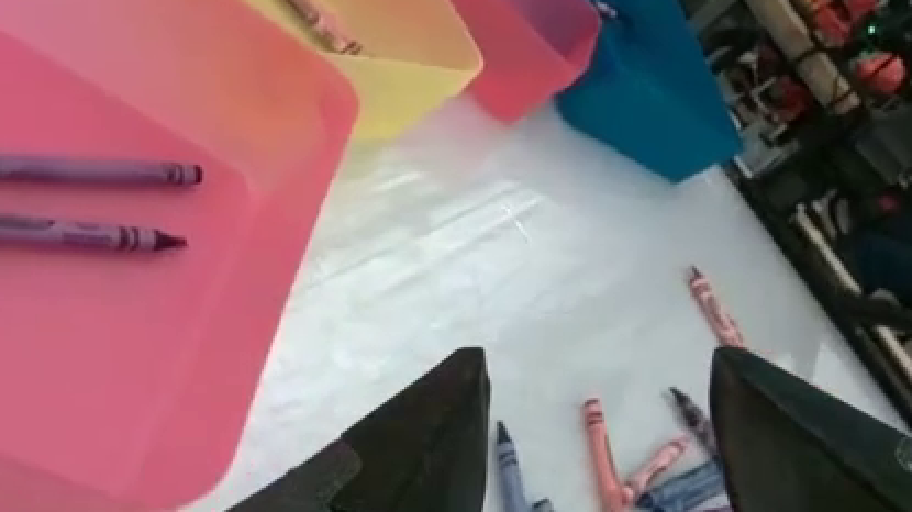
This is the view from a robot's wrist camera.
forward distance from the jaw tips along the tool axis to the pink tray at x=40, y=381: 4 inches
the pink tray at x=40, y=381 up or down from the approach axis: down
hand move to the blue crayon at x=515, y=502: left: 1 inch, down: 6 inches, forward: 7 inches
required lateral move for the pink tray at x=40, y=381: left
